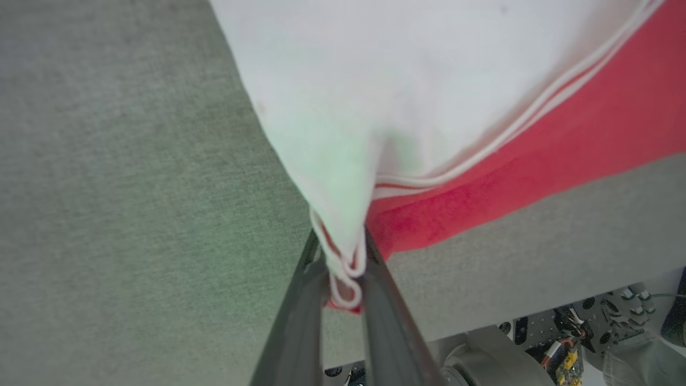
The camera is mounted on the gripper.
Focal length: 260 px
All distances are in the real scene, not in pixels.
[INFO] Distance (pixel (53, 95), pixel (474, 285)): 18.6 cm
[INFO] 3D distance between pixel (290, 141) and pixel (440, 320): 11.9 cm
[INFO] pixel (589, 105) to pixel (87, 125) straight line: 18.2 cm
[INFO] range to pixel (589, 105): 9.4 cm
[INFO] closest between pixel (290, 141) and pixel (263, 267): Pixel (290, 141)
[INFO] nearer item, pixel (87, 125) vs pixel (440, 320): Pixel (87, 125)
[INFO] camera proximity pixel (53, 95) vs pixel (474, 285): Pixel (53, 95)
